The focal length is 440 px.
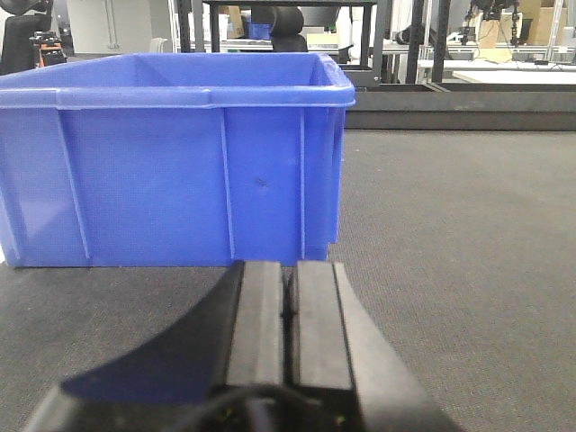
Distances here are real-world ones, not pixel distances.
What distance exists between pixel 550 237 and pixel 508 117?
0.543 meters

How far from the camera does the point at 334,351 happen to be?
8.1 cm

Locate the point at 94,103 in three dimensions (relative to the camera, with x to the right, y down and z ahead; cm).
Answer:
(-14.1, -7.2, 34.6)

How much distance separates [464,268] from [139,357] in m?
0.407

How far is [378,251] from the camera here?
0.455 meters

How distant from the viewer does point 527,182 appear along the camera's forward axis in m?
0.669

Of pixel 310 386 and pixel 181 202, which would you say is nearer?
pixel 310 386

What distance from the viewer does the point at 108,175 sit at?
1.258 ft

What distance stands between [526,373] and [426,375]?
0.223 ft

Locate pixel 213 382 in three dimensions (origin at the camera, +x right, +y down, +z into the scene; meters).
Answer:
(-0.010, 0.029, 0.069)

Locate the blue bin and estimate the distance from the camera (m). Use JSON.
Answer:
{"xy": [180, 171], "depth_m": 0.387}

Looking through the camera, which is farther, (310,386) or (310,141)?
(310,141)

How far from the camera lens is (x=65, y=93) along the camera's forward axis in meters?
0.347

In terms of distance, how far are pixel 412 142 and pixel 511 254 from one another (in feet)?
1.483

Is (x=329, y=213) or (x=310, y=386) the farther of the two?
(x=329, y=213)

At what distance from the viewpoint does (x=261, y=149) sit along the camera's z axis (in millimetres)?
379

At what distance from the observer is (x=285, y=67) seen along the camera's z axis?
77.7 cm

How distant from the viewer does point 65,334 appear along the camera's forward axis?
335 mm
